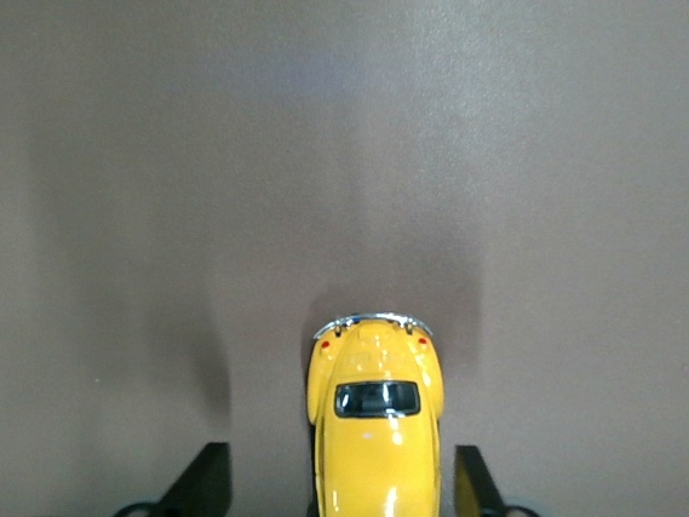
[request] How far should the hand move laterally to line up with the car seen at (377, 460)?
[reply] Right by 1.1 centimetres
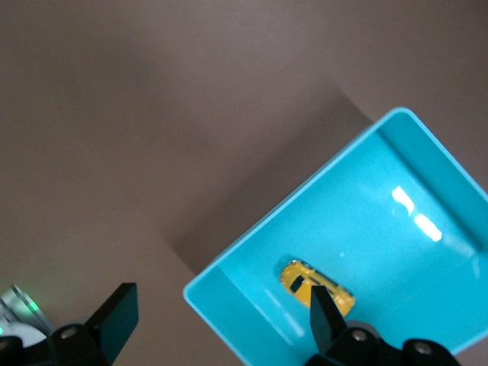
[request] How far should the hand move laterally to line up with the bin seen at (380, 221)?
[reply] Right by 19.5 centimetres
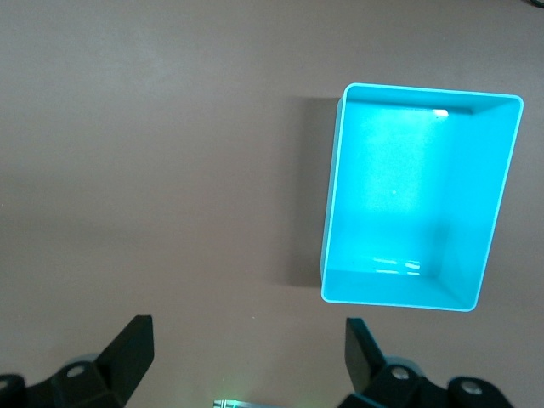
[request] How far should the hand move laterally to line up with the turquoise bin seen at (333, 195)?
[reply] Right by 9.9 centimetres
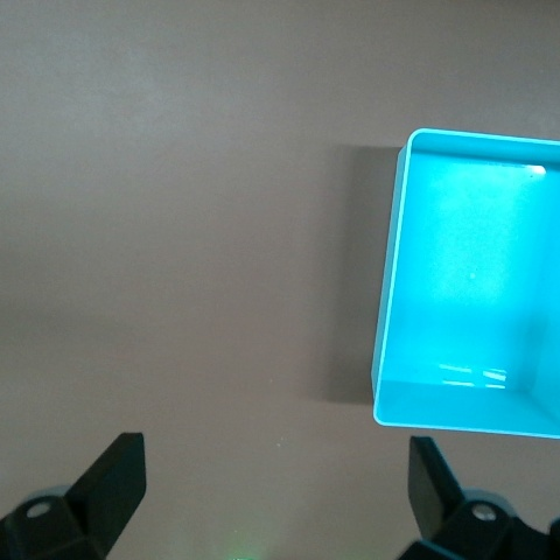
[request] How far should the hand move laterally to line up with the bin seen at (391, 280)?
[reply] Right by 9.9 centimetres
